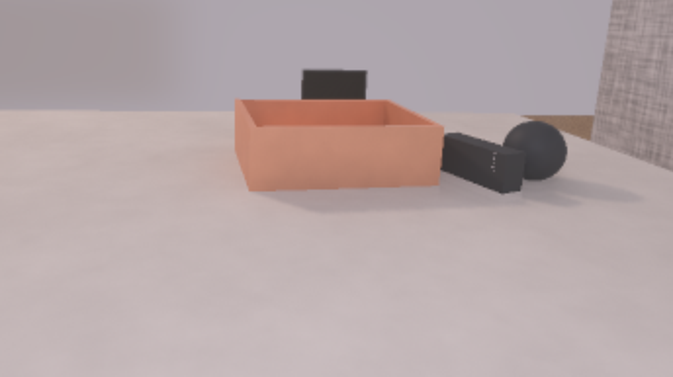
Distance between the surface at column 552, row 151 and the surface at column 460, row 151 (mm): 79
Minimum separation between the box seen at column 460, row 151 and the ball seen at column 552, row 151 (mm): 9
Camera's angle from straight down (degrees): 72
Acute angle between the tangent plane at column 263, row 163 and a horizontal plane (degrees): 90
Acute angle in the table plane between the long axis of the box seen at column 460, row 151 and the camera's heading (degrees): 33
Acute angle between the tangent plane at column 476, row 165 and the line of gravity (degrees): 0
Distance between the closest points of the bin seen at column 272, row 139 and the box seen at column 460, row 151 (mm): 21
